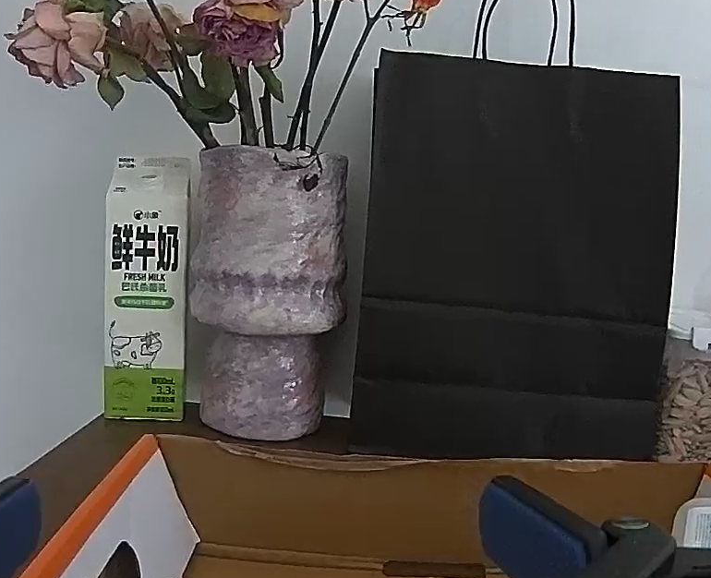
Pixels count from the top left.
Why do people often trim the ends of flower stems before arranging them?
A fresh cut helps the stems take up water, so the flowers last longer.
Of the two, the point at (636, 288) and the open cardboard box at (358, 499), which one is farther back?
The point at (636, 288).
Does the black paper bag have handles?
Yes, it has thin dark handles at the top.
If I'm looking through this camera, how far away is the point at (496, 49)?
Roughly 61.7 cm.
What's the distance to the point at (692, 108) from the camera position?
Roughly 61.6 cm.
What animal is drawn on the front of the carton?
A cow is drawn on it in simple outline.
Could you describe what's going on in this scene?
A milk carton, a rough-textured vase of drooping flowers and a black paper bag stand in a row on a dark surface against a pale wall. In front of them is an open cardboard box with orange and white on its outside. Dark blue gripper pads reach in from the bottom of the view.
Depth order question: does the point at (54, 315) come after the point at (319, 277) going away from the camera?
Yes.
